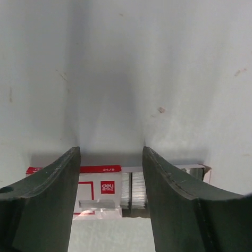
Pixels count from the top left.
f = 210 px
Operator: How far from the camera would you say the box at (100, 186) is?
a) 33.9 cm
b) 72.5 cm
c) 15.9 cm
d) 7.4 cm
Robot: c) 15.9 cm
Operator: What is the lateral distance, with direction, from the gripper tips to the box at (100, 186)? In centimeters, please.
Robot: left by 0.8 cm
